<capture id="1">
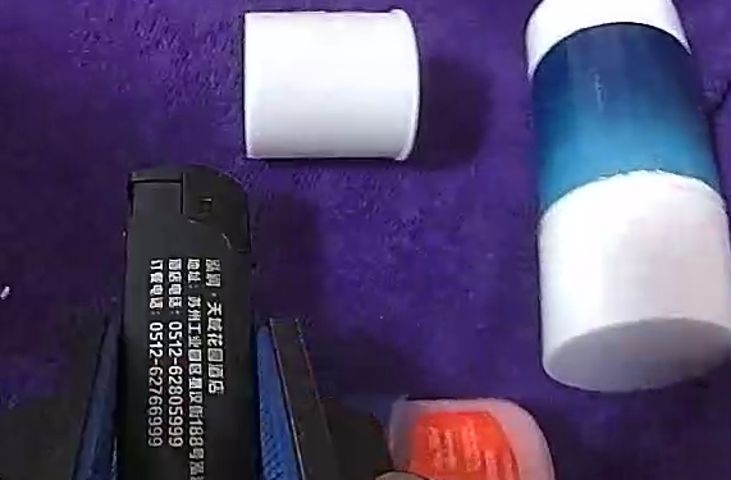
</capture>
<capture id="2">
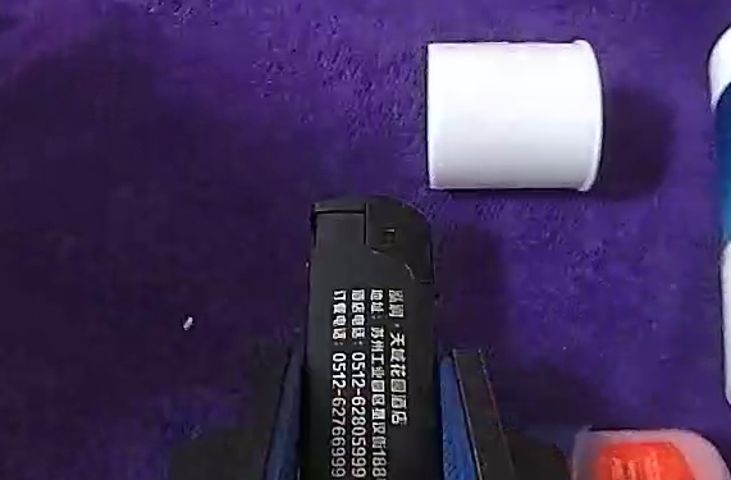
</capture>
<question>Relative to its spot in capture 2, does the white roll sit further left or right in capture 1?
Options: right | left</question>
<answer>left</answer>
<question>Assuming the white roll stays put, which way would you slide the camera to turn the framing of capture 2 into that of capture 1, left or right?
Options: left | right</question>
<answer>right</answer>
